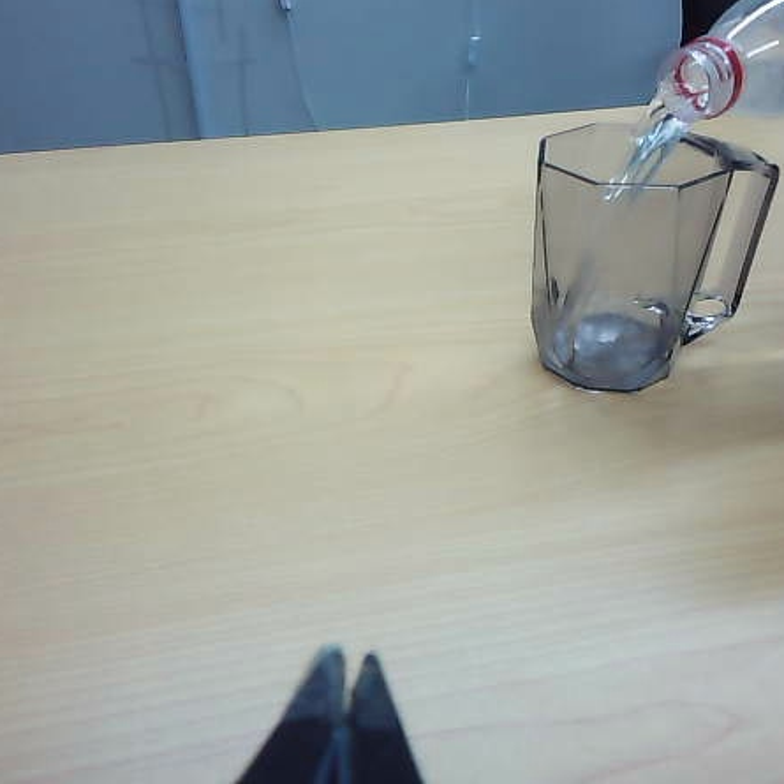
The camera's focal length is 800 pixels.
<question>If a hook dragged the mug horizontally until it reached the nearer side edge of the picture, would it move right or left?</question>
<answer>right</answer>
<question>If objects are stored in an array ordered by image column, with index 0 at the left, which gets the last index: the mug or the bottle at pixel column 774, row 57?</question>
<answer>the bottle</answer>
